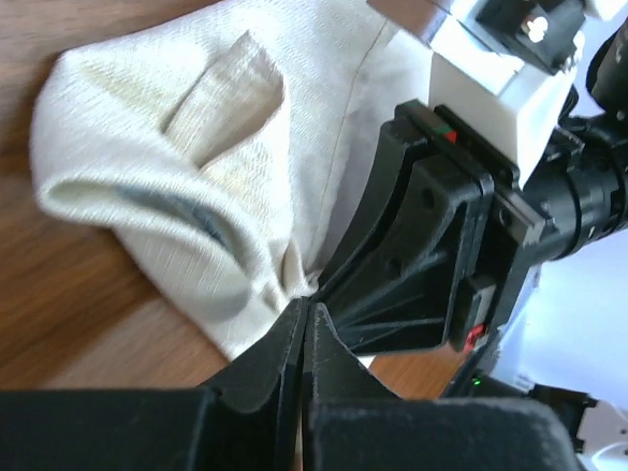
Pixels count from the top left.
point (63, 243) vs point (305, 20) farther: Point (305, 20)
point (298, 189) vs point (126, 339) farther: Point (298, 189)
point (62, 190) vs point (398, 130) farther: Point (398, 130)
